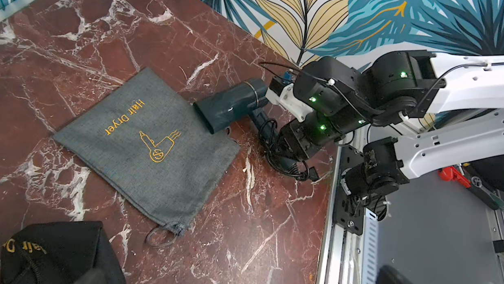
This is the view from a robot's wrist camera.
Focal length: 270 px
Q1. Compared with the grey pouch seen at [141, 138], which side is the black pouch seen at [49, 253] on in the image, left or right?
A1. left

Q2. With respect to the picture, does the grey pouch seen at [141, 138] head down or up to reach the black pouch seen at [49, 253]?
A2. down

Q3. Thinking about the grey pouch seen at [141, 138], would the black pouch seen at [49, 253] need to go farther away from the camera or closer to the camera to end up in the same spot?
A3. farther

